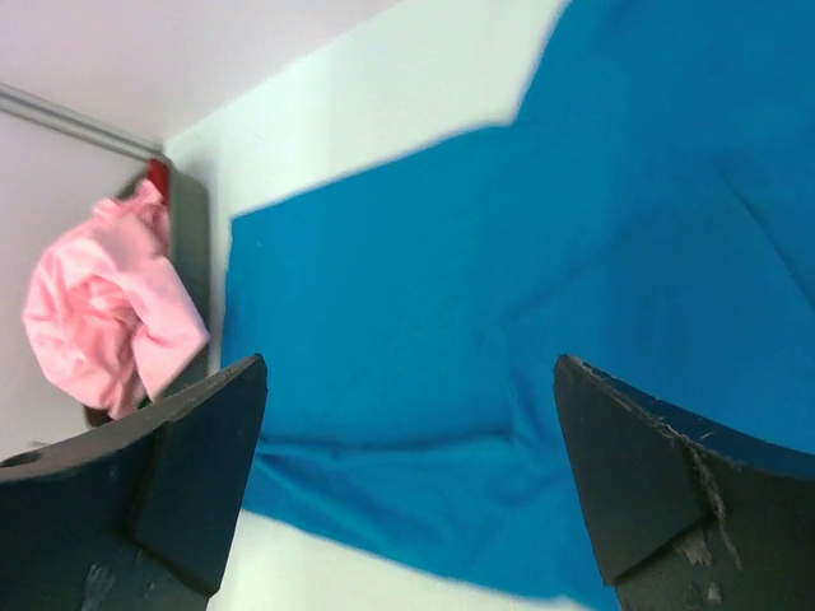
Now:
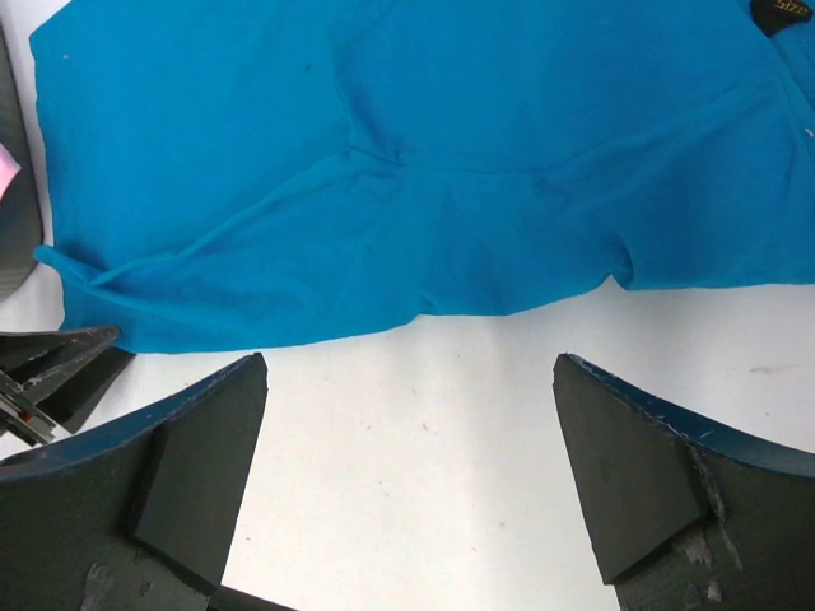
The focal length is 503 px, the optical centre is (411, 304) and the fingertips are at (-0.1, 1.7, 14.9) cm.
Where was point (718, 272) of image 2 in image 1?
out of view
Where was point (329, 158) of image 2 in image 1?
[490, 431]
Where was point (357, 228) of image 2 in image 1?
[508, 497]
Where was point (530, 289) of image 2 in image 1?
out of view
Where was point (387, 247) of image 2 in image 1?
[536, 527]
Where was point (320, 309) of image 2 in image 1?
[462, 555]
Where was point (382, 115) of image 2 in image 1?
[544, 411]
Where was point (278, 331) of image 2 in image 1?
[416, 556]
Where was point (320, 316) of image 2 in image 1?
[461, 560]
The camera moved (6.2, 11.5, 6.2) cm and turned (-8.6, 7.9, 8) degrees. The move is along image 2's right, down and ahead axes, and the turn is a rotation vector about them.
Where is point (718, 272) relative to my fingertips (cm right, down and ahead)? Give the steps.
Match in image 1: out of view, so can't triangulate
Depth by eye ≈ 19.5 cm
Right of the camera ≈ 12.1 cm
Down from the camera ≈ -1.2 cm
From the fingertips = (right, down, depth) − fingertips = (12.1, -1.2, 19.5) − (-0.1, 1.7, 14.9) = (12.2, -2.9, 4.6) cm
Between the fingers? no
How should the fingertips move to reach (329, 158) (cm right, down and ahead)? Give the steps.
Match in image 1: (490, 431)
Lens distortion: small
Without the rotation = (490, 431) rotated by (8.6, -7.9, -8) degrees = (430, 345)
Parallax in y = 345 − 158 = 187 px
Pixels from centre = 345 − 304 = 41 px
Depth = (focal length × move down − pixels from centre × move ahead) / parallax = (503 × 11.5 − 41 × 6.2) / 187 = (5784.5 − 254.2) / 187 = 5530.3 / 187 = 29.6 cm
Right of the camera = (x − centre x) × depth / focal length = (329 − 411) × 29.6 / 503 = -4.8 cm
Down from the camera = (y − centre y) × depth / focal length = (158 − 304) × 29.6 / 503 = -8.6 cm
From the fingertips = (right, down, depth) − fingertips = (-4.8, -8.6, 29.6) − (-0.1, 1.7, 14.9) = (-4.7, -10.3, 14.7) cm
Between the fingers? no
